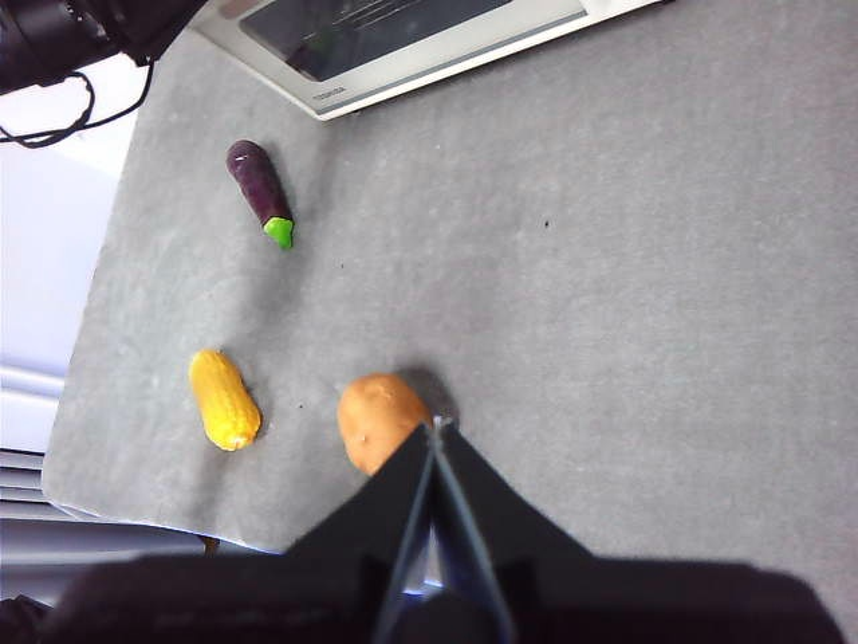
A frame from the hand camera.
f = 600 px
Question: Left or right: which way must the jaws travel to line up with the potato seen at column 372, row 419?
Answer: Left

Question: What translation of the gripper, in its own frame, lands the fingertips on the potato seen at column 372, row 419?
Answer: 4.8 centimeters left, 14.6 centimeters down and 26.6 centimeters forward

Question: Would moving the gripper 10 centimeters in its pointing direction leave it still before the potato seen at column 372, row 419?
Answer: Yes

